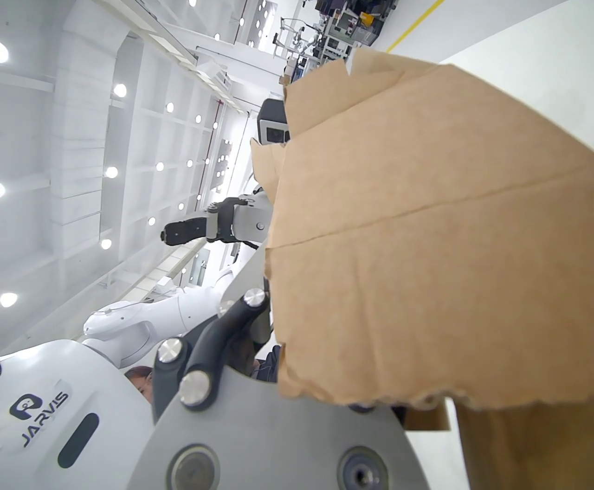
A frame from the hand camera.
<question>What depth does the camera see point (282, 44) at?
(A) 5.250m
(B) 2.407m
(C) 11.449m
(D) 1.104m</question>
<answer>A</answer>
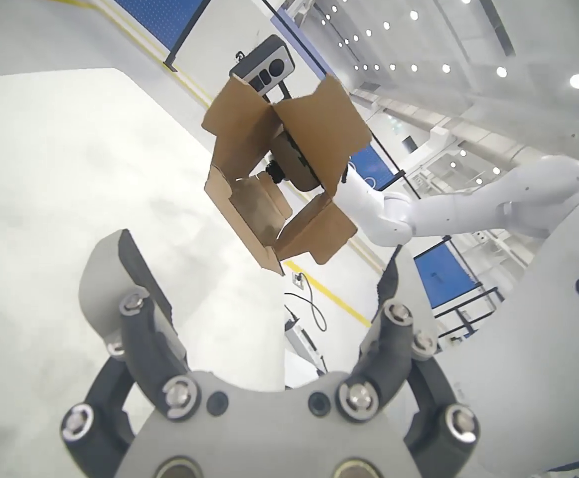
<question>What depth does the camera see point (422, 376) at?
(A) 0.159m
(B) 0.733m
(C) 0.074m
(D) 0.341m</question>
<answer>C</answer>
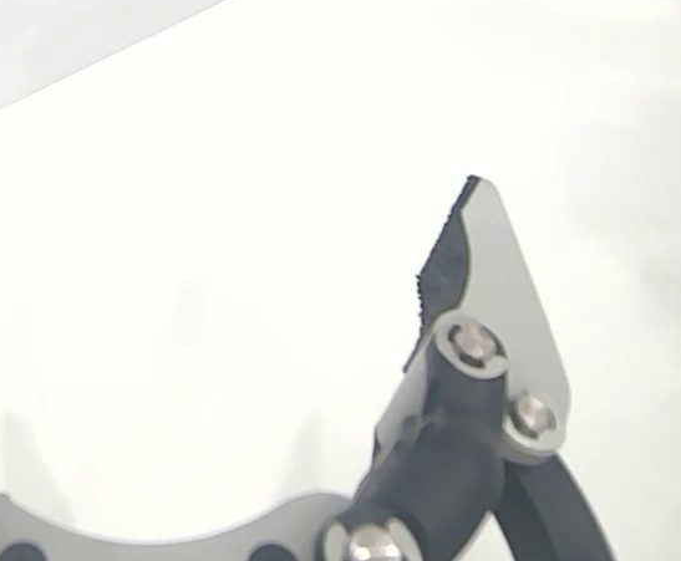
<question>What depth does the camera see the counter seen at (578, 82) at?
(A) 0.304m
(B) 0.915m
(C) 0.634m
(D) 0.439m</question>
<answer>D</answer>
